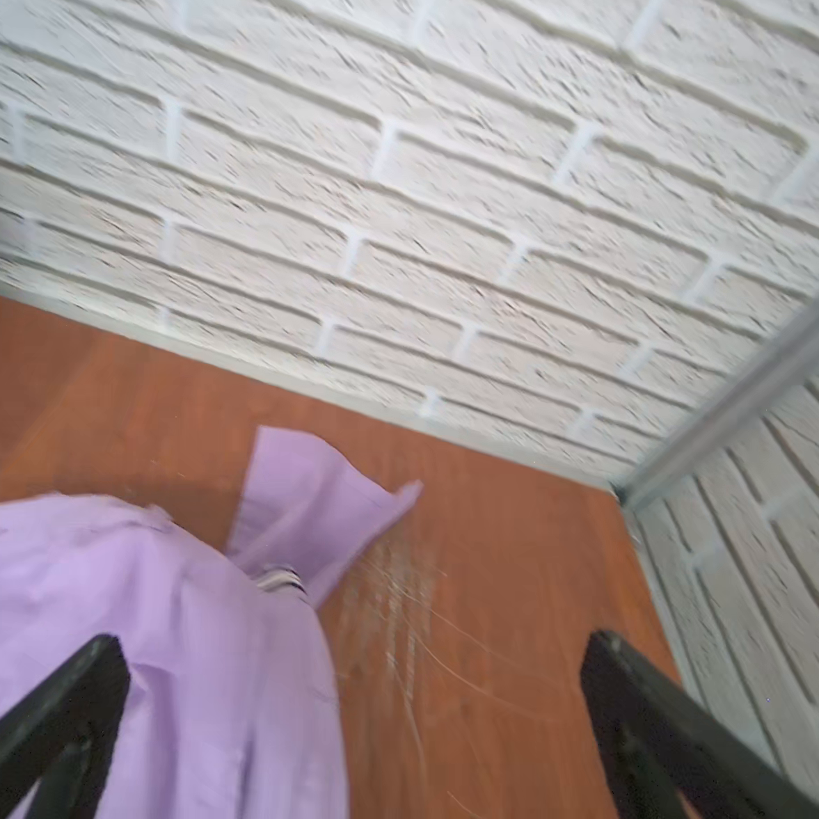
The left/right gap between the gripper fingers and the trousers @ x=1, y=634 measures 18.9 centimeters to the left.
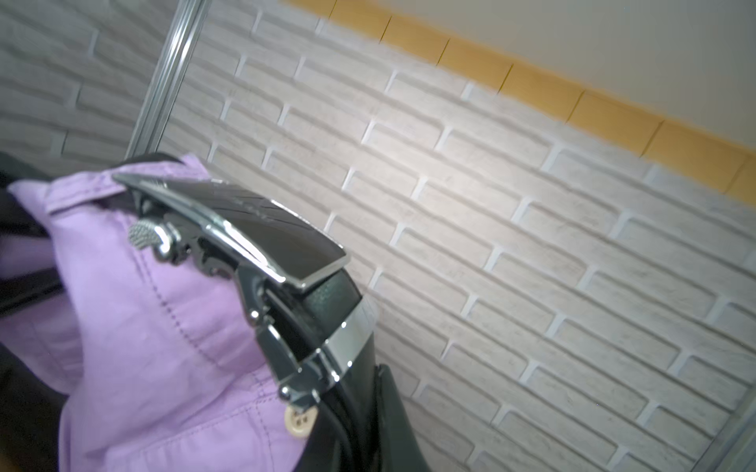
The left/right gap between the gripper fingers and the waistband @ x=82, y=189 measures 11.5 centimeters to the left.
